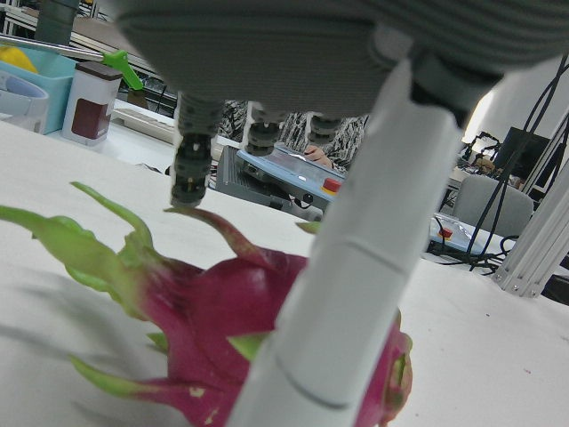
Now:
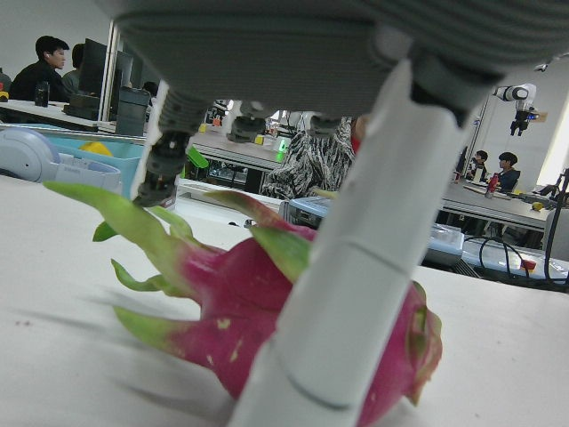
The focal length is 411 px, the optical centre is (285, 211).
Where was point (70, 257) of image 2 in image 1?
[7, 242]
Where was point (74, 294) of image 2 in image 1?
[22, 310]
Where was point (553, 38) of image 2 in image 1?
on the gripper
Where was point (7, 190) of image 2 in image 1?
out of view
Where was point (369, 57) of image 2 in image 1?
on the gripper
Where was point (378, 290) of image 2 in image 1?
on the gripper
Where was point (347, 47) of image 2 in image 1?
on the gripper
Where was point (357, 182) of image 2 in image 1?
on the gripper
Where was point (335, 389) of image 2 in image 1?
on the gripper
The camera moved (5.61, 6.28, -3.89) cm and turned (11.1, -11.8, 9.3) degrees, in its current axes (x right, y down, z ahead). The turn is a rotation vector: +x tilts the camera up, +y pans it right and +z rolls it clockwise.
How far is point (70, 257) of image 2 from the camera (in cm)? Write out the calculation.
Same point in image 1: (7, 242)
Lens distortion: small
With the camera's turn undone = (7, 242) rotated by (-11.1, 11.8, -9.3) degrees = (122, 352)
Shift in y = 352 - 257 = 95 px
Pixels from centre = 352 - 211 = 141 px
Depth = (focal length * move down - pixels from centre * move ahead) / shift = (411 * 6.28 - 141 * (-3.89)) / 95 = (2581.08 - (-548.49)) / 95 = 3129.57 / 95 = 32.9 cm
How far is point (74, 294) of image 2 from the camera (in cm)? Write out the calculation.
Same point in image 1: (22, 310)
Lens distortion: small
With the camera's turn undone = (22, 310) rotated by (-11.1, 11.8, -9.3) degrees = (139, 419)
Shift in y = 419 - 294 = 125 px
Pixels from centre = 419 - 211 = 208 px
Depth = (focal length * move down - pixels from centre * move ahead) / shift = (411 * 6.28 - 208 * (-3.89)) / 125 = (2581.08 - (-809.12)) / 125 = 3390.2 / 125 = 27.1 cm
